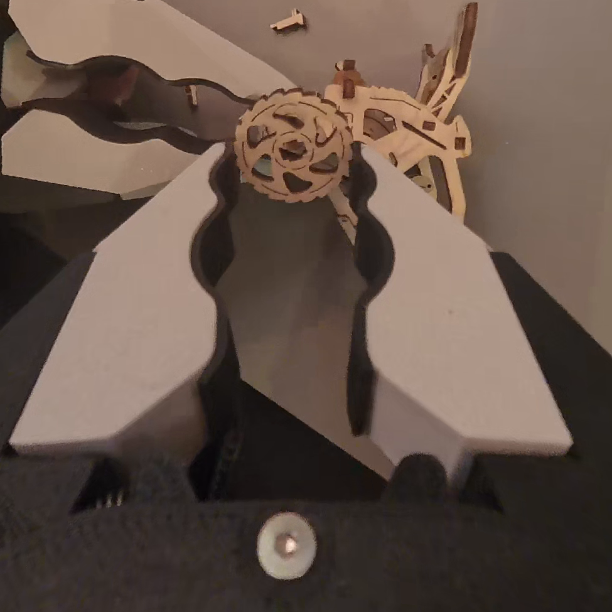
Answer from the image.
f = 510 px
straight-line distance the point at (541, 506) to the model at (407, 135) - 117 millimeters.
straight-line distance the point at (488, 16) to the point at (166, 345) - 183 millimeters.
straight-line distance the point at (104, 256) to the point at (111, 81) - 142 millimeters.
